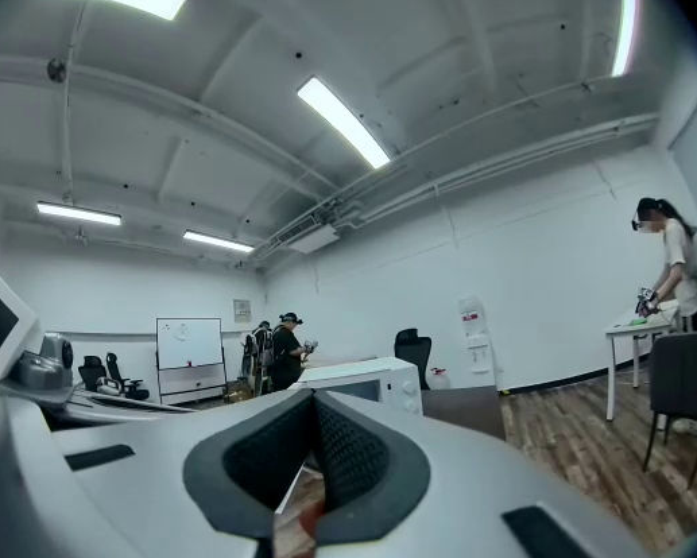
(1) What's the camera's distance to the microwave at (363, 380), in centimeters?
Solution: ~70.1 centimeters
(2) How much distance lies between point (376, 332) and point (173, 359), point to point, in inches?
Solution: ~138.4 inches
